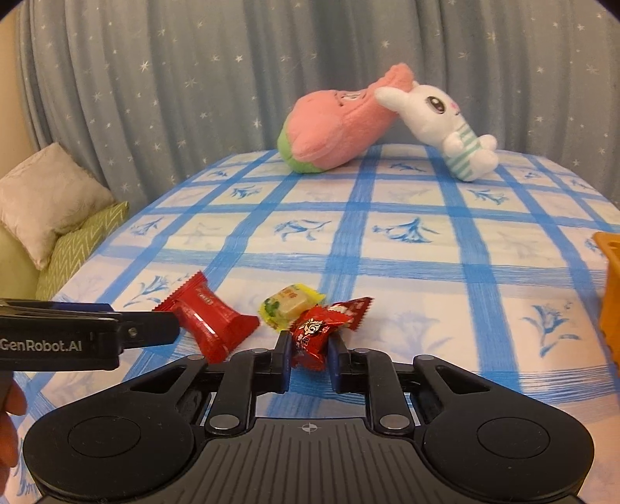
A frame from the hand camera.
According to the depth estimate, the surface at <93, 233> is 63.3 centimetres from the camera.
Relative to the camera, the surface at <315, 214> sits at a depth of 32.4 centimetres.
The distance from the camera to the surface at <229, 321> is 17.6 centimetres.
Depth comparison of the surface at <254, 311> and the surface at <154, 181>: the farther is the surface at <154, 181>.
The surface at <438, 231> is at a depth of 26.3 centimetres.
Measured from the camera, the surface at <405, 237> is 26.1 centimetres away.
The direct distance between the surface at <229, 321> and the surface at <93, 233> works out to 71.2 centimetres.
